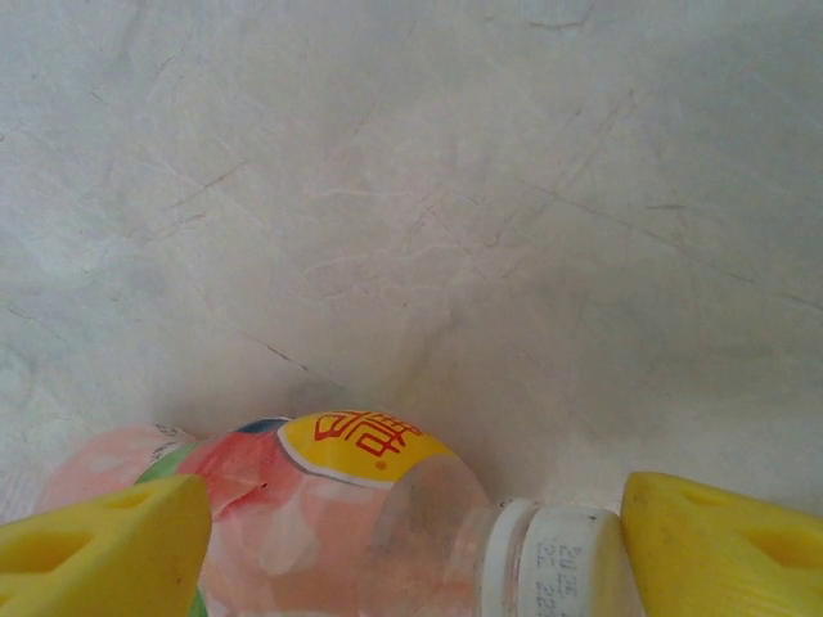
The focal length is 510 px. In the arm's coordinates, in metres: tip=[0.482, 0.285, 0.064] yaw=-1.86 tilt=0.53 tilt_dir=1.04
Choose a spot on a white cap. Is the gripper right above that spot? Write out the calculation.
White cap: at (552, 553)
Where the gripper would land: (499, 395)
Offset right in the picture ≈ 0.026 m
Offset up in the picture ≈ 0.000 m
Picture right, in the arm's axes = (cos(yaw), sin(yaw)) = (cos(-1.86), sin(-1.86)) = (-0.285, -0.958)
Picture up, in the arm's axes = (-sin(yaw), cos(yaw)) = (0.958, -0.285)
Move = offset right × picture right + offset up × picture up = 0.026 × (-0.285, -0.958) + 0.000 × (0.958, -0.285) = (-0.007, -0.025) m
Goal = tip + move = (0.482, 0.285) + (-0.007, -0.025) = (0.475, 0.260) m
Distance to move = √((-0.007)² + (-0.025)²) = 0.026 m
Lined up (within 0.02 m)? 0.026 ≥ 0.02, so no
